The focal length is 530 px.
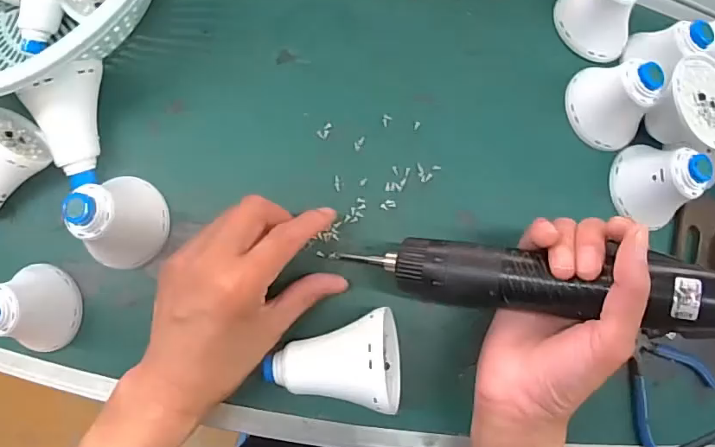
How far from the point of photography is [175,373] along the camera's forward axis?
276mm

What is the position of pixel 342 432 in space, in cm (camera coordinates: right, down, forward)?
(-0.7, 14.2, 34.4)

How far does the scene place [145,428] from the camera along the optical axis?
0.897 ft

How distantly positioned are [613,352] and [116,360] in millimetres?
316

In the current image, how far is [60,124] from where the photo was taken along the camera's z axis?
31.2 cm

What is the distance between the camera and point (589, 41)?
1.207 feet

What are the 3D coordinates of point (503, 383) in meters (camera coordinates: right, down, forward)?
(0.083, 0.086, 0.277)

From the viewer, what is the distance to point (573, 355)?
0.25 metres

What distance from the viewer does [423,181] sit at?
0.36 m

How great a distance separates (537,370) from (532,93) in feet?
0.70

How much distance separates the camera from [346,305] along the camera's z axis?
353 mm

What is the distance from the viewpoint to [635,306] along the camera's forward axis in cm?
23.8

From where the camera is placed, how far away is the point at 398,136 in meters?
0.37

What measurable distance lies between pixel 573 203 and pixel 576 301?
0.414 feet

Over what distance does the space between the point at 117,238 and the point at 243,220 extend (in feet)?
0.35

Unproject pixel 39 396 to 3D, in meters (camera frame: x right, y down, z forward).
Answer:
(-0.758, 0.426, 1.072)
